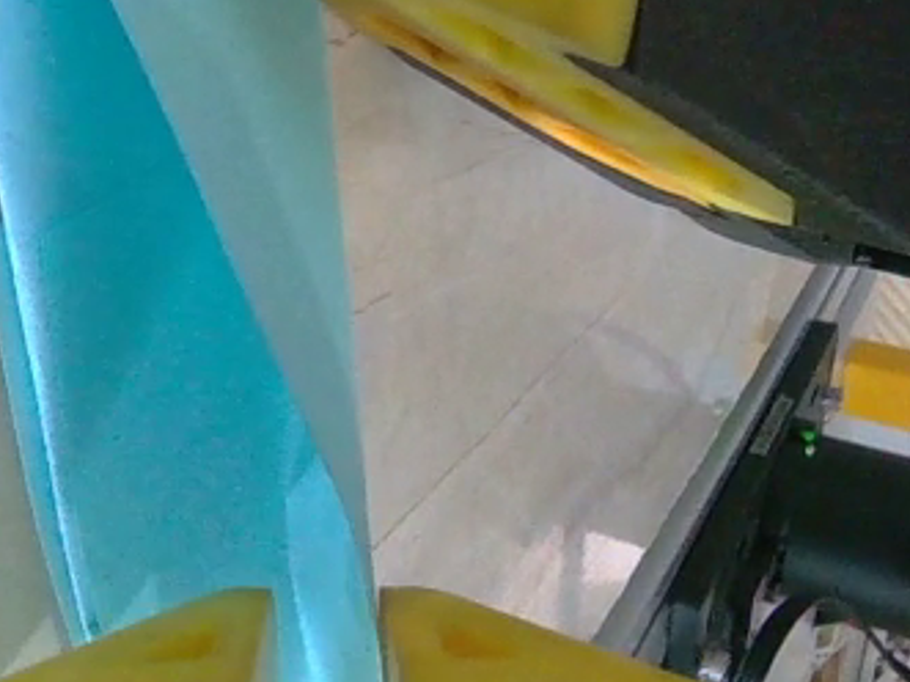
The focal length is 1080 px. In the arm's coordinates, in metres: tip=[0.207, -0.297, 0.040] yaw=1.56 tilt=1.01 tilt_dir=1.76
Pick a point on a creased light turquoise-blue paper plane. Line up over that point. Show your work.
Creased light turquoise-blue paper plane: pixel (163, 268)
Spot straight below the gripper: (129, 567)
Offset right in the picture: about 0.007 m
Offset up in the picture: about 0.028 m
Picture right, in the arm's axes = (cos(yaw), sin(yaw)) = (cos(1.56), sin(1.56)) = (0.011, 1.000)
Picture up, in the arm's axes = (-sin(yaw), cos(yaw)) = (-1.000, 0.011)
Move = offset right * picture right + offset up * picture up = 0.007 * (0.011, 1.000) + 0.028 * (-1.000, 0.011) = (-0.028, 0.007) m
New position = tip + move = (0.207, -0.297) + (-0.028, 0.007) = (0.179, -0.290) m
Length of the move = sqrt((-0.028)^2 + 0.007^2) = 0.029 m
Lined up before moving (within 0.02 m)? 0.029 >= 0.02, so no
